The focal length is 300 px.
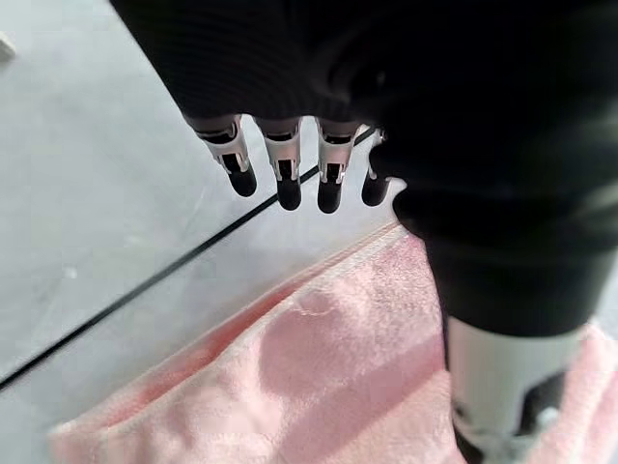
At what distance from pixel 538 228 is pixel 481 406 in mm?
59

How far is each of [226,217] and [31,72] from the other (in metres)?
0.175

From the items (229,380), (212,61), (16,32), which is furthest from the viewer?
(16,32)

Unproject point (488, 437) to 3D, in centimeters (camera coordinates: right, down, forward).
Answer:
(5.2, 5.7, 9.2)

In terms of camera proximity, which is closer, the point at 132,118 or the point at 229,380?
the point at 229,380

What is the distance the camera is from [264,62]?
6.1 cm

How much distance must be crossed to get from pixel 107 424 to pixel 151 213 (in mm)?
141

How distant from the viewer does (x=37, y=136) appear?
218 millimetres

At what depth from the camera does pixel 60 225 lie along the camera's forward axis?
21.7cm

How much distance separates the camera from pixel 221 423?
0.185 meters

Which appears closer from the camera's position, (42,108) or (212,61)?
(212,61)

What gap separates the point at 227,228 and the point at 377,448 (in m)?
0.185

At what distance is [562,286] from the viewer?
0.061 meters

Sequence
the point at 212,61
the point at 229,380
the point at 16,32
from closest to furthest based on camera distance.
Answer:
the point at 212,61 → the point at 229,380 → the point at 16,32

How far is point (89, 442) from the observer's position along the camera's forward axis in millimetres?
170

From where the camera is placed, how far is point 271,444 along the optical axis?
0.197m

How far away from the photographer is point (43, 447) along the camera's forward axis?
0.571 ft

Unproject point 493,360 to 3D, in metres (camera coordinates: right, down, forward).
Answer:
(0.042, 0.026, 0.073)

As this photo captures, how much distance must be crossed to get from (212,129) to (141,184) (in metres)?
0.156

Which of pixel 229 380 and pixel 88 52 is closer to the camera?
pixel 229 380

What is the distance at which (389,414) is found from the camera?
0.197 m

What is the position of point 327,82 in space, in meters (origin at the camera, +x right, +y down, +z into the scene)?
(0.002, -0.034, 0.062)

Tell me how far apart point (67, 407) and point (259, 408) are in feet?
0.439
